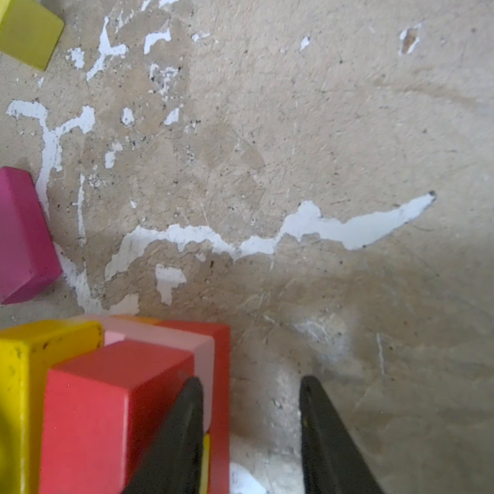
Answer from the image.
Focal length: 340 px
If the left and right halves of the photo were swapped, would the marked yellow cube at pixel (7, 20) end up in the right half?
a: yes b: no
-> a
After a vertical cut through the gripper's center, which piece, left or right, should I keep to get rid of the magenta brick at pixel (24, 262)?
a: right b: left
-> a
